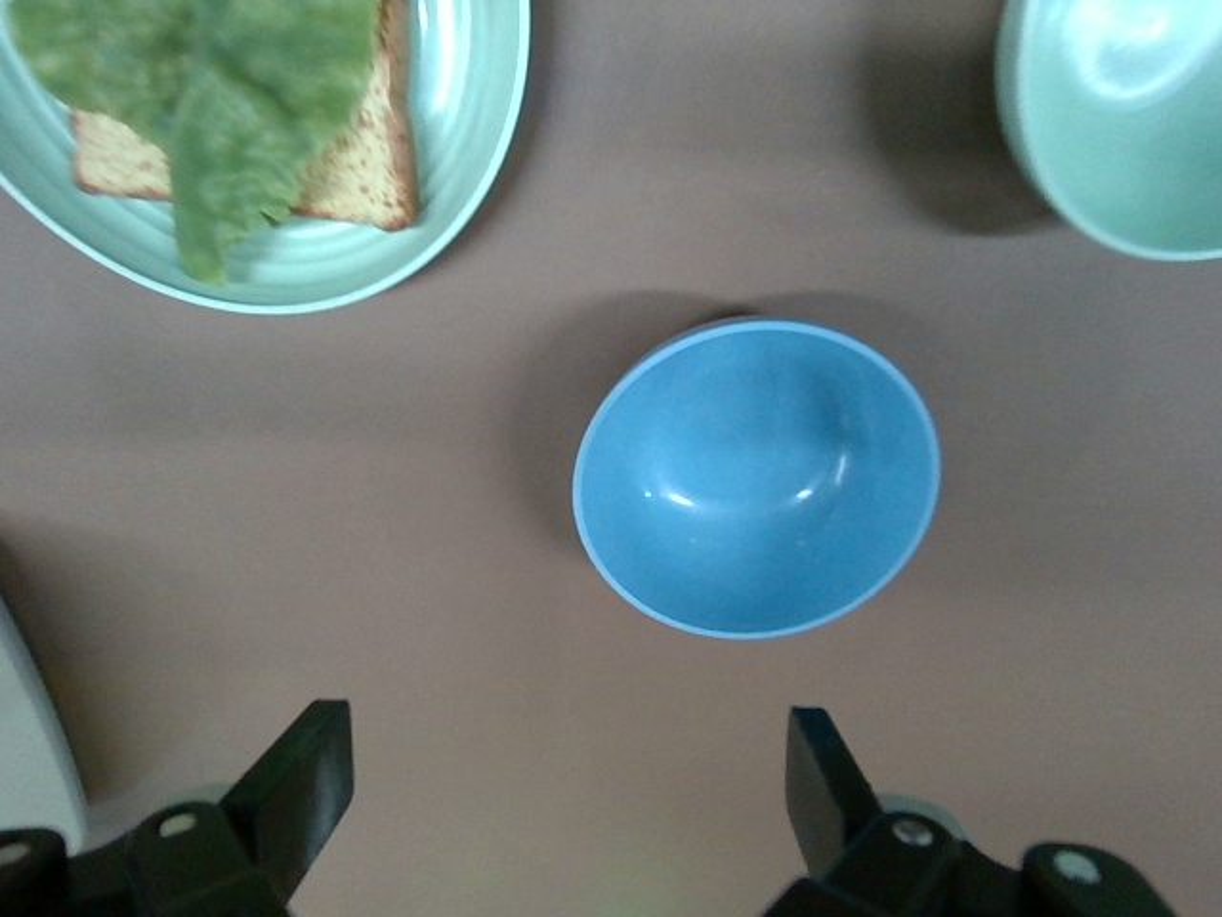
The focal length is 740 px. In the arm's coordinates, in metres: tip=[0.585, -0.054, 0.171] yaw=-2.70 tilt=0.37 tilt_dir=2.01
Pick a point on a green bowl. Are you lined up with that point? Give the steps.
Green bowl: pixel (1110, 85)
Spot straight below the gripper: (588, 483)
Gap right in the picture ≈ 0.181 m
Gap up in the picture ≈ 0.132 m
Picture right, in the arm's axes = (cos(yaw), sin(yaw)) = (cos(-2.70), sin(-2.70)) = (-0.904, -0.427)
Picture up, in the arm's axes = (-sin(yaw), cos(yaw)) = (0.427, -0.904)
Move = gap right × picture right + gap up × picture up = 0.181 × (-0.904, -0.427) + 0.132 × (0.427, -0.904) = (-0.107, -0.197) m
Target = tip + move = (0.585, -0.054) + (-0.107, -0.197) = (0.478, -0.251) m
Length of the move = √((-0.107)² + (-0.197)²) = 0.224 m
Lined up (within 0.02 m)? 0.224 ≥ 0.02, so no
